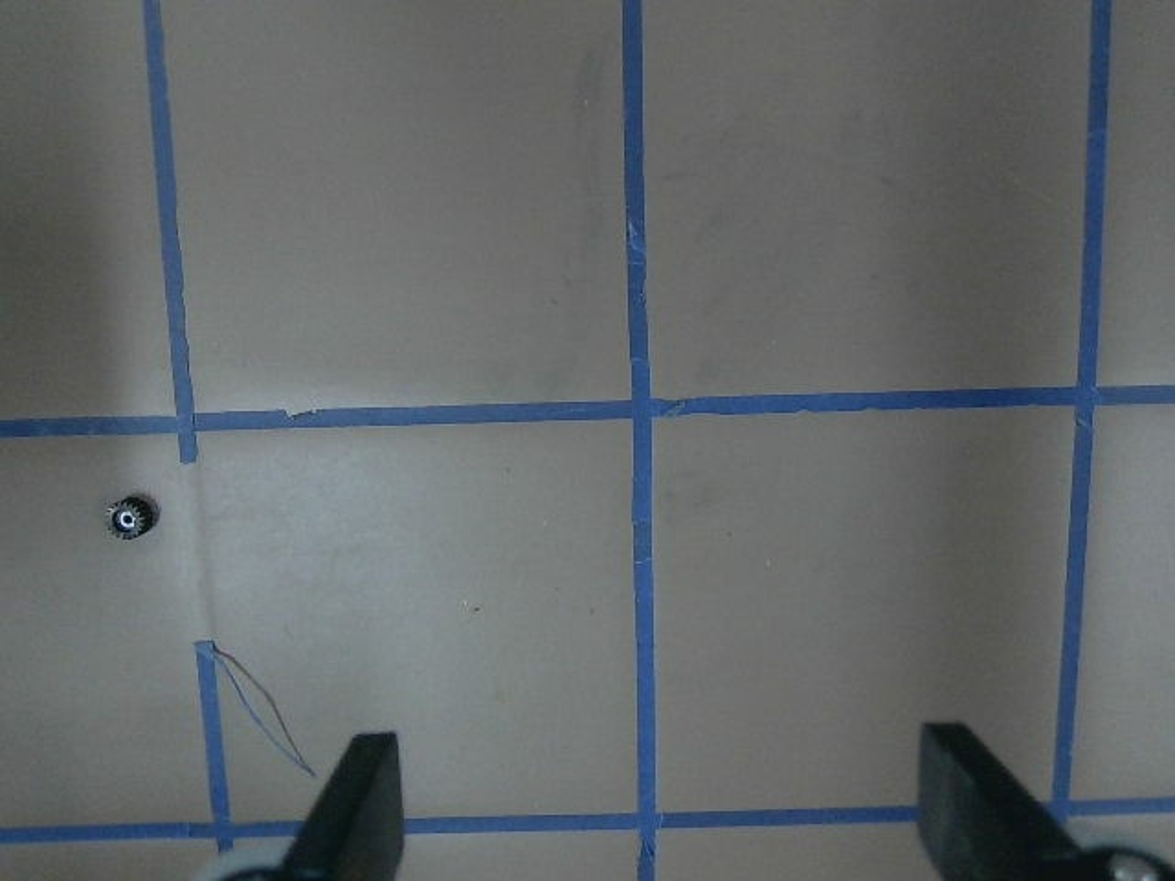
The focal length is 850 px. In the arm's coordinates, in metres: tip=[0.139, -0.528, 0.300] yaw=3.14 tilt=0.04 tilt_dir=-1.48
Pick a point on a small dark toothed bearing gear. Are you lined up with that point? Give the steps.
Small dark toothed bearing gear: at (133, 514)
Going straight down, the gripper lands at: (617, 507)
Error right in the image ≈ -0.261 m
Error up in the image ≈ 0.003 m
Image right, in the arm's axes = (cos(yaw), sin(yaw)) = (cos(3.14), sin(3.14)) = (-1.000, 0.002)
Image up, in the arm's axes = (-sin(yaw), cos(yaw)) = (-0.002, -1.000)
Move = error right × image right + error up × image up = -0.261 × (-1.000, 0.002) + 0.003 × (-0.002, -1.000) = (0.261, -0.004) m
Target = tip + move = (0.139, -0.528) + (0.261, -0.004) = (0.400, -0.532) m
Distance to move = √(0.261² + (-0.004)²) = 0.261 m
Lined up (within 0.02 m)? 0.261 ≥ 0.02, so no
